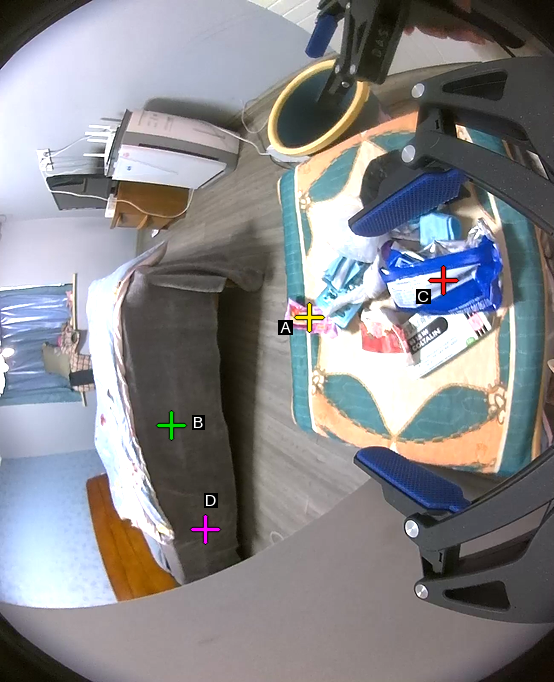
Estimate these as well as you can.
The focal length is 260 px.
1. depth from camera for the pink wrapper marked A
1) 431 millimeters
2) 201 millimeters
1)
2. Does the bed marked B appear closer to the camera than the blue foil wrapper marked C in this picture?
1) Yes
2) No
2)
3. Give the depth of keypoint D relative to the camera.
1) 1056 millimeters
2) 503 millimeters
1)
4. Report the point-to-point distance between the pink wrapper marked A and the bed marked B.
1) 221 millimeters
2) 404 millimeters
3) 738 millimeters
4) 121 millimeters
3)
